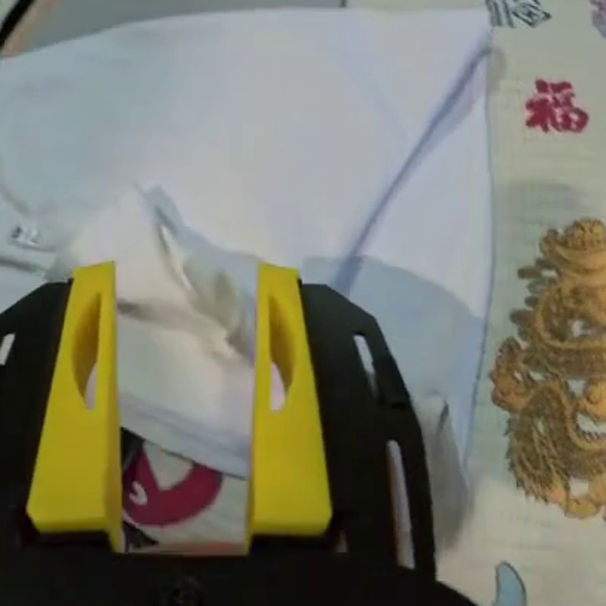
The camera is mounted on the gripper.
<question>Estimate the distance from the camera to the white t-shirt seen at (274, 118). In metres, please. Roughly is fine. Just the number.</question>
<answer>0.46</answer>
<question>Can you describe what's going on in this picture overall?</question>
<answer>A gripper with yellow fingers and a black body is positioned over a piece of white fabric, part of which is bunched up between the fingers. The fabric lies on a pale cloth printed with colourful designs, including a golden dragon and a red Chinese character.</answer>
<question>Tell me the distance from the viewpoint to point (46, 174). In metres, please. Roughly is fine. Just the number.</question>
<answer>0.53</answer>
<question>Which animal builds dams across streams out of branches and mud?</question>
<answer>The beaver</answer>
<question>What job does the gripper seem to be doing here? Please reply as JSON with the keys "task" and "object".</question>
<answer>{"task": "handling or folding fabric", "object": "white cloth garment"}</answer>
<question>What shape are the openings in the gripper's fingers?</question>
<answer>Elongated, rounded slots</answer>
